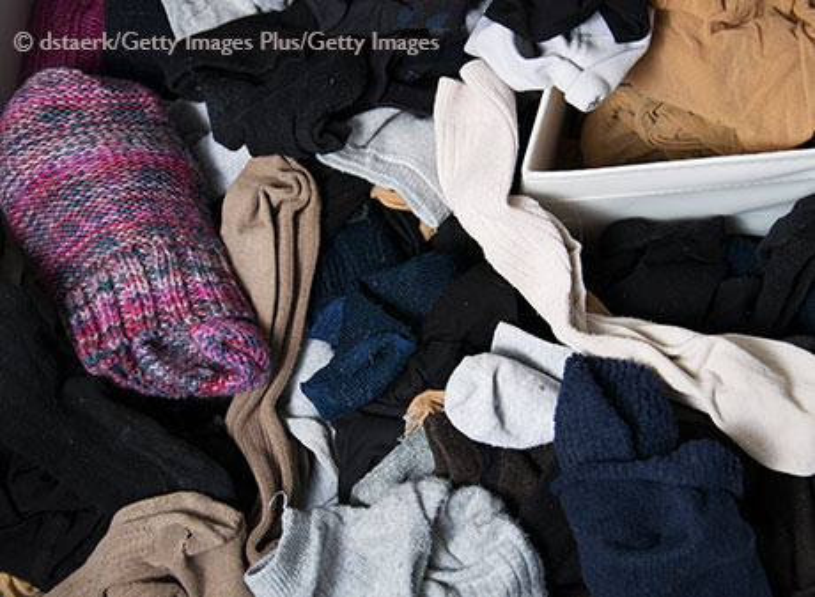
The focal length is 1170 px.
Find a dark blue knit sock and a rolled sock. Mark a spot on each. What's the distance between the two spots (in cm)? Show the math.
Dark blue knit sock: pixel (374, 332), depth ≈ 102.8 cm
Rolled sock: pixel (560, 59), depth ≈ 95.5 cm
Gap in the image plane ≈ 27.3 cm
Depth gap = 102.8 − 95.5 = 7.3 cm
Distance = √(gap in the image plane² + depth gap²) = √(27.3² + 7.3²) = 28.3 cm
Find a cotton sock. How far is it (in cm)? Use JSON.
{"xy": [279, 309], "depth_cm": 106.6}
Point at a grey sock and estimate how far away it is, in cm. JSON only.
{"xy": [395, 158], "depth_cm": 107.5}
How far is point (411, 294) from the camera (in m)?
1.052
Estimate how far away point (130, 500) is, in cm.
100.0
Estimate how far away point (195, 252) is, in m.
1.034
